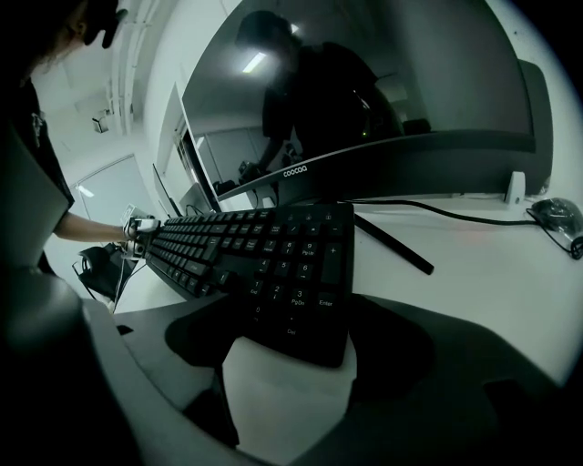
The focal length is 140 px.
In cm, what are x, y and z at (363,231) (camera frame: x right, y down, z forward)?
(10.3, 0.3, 18.9)

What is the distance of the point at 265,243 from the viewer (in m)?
0.119

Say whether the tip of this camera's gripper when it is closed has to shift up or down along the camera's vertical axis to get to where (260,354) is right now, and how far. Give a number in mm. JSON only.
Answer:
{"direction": "down", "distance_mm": 50}

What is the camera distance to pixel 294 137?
0.170m

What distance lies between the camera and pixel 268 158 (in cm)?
21.4

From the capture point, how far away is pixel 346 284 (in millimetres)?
99

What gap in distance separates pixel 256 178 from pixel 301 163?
0.107 meters

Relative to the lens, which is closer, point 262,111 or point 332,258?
point 332,258

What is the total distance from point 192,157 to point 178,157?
0.868 feet

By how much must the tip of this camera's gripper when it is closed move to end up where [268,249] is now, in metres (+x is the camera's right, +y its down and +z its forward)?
(-0.013, -0.036, 0.009)

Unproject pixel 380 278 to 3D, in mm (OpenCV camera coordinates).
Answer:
(87, 48, 119)

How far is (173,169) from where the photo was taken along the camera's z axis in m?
1.532

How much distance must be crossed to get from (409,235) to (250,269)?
7.47 inches

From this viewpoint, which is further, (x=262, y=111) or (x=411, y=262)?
(x=262, y=111)

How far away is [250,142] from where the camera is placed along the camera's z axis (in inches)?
8.55

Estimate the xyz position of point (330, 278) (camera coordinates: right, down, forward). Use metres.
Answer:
(0.028, 0.037, 0.098)

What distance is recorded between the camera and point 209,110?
22.7 cm

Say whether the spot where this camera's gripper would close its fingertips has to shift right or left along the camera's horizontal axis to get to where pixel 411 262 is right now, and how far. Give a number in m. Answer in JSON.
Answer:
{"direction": "right", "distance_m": 0.130}

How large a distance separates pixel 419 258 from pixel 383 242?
4.9cm

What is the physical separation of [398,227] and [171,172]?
8.557 feet

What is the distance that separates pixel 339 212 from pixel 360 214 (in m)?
0.130

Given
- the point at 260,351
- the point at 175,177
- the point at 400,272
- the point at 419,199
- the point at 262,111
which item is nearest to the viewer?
the point at 260,351

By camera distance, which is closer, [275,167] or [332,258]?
[332,258]

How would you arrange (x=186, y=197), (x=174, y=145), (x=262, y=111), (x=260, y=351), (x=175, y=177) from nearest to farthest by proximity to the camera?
1. (x=260, y=351)
2. (x=262, y=111)
3. (x=186, y=197)
4. (x=174, y=145)
5. (x=175, y=177)

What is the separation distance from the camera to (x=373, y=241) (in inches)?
6.46

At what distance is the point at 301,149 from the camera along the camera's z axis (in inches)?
6.84

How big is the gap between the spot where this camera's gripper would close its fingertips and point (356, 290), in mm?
69
